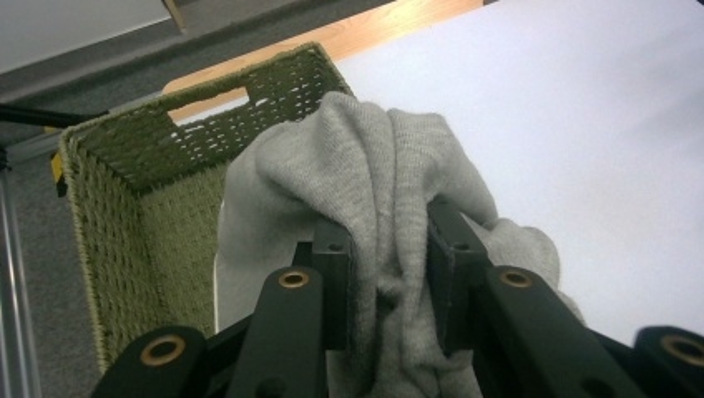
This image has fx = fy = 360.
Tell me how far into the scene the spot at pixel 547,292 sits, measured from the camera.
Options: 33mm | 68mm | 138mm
68mm
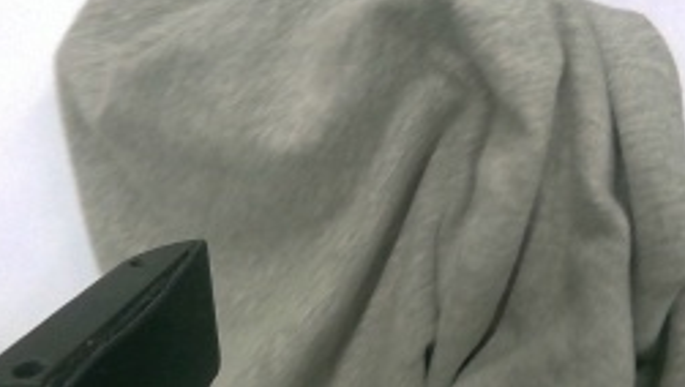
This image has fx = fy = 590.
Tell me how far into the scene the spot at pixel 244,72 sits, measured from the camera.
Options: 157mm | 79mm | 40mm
157mm
